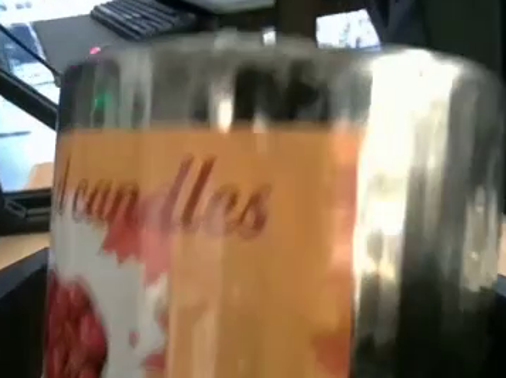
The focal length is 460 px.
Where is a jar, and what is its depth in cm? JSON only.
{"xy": [262, 241], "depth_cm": 5.5}
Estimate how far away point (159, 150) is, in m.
0.059
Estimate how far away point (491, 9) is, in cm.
7.1
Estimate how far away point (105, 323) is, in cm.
6.3
